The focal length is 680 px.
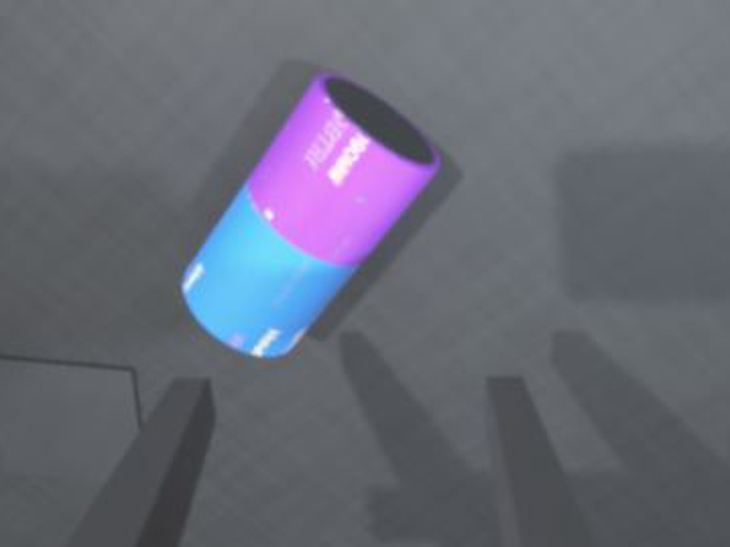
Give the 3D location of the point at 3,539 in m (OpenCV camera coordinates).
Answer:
(-0.132, 0.097, 0.254)

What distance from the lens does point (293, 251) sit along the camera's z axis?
14.8 cm

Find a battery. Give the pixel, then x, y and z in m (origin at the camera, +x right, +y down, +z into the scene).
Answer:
[308, 216], at (-0.012, -0.012, 0.144)

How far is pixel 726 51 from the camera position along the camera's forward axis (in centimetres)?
15.2

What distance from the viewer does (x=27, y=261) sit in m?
0.194

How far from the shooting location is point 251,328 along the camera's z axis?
159 mm

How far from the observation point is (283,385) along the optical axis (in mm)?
209

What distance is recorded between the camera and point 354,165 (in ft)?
0.450

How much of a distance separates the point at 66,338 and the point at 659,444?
181 millimetres

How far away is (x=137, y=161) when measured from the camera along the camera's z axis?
0.176 m

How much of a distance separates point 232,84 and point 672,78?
4.06 inches

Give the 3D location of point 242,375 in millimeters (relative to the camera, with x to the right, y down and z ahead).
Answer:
(-37, 30, 208)

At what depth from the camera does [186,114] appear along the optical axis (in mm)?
169
